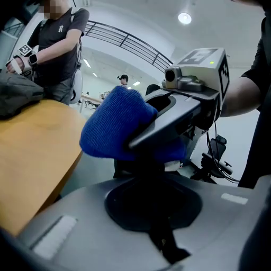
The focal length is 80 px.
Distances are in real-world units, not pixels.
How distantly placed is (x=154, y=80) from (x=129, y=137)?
3.838 meters

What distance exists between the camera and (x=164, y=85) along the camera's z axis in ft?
0.422

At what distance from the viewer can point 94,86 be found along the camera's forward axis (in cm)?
436.7

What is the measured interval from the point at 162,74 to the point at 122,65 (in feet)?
5.594

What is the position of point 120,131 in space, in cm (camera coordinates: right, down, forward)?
(-1.7, -0.5, 8.8)

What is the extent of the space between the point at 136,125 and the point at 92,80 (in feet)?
19.618

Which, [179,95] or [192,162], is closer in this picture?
[179,95]

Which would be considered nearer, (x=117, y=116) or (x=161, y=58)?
(x=117, y=116)

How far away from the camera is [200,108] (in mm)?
83

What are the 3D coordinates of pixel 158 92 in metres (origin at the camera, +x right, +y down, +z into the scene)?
(0.041, -0.081, 0.133)

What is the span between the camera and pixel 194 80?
0.088 meters

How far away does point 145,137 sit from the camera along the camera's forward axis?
90 millimetres

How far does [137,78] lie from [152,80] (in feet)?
2.666

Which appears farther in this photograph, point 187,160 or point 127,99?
point 187,160

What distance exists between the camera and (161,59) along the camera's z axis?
2.480 m

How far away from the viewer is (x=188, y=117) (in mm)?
87

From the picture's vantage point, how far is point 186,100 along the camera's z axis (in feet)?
0.300

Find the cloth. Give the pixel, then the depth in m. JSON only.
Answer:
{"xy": [114, 127], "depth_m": 0.086}
